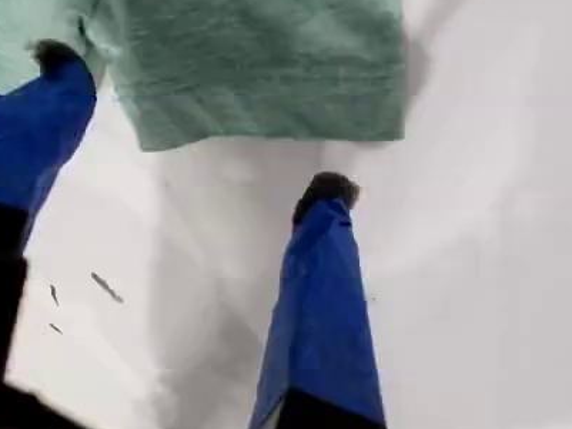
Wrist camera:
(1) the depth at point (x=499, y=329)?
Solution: 24.3cm
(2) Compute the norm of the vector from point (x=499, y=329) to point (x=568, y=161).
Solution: 6.8cm
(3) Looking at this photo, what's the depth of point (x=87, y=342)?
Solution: 29.9cm
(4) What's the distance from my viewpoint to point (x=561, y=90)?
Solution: 19.4cm
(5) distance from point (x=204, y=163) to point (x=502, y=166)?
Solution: 9.8cm
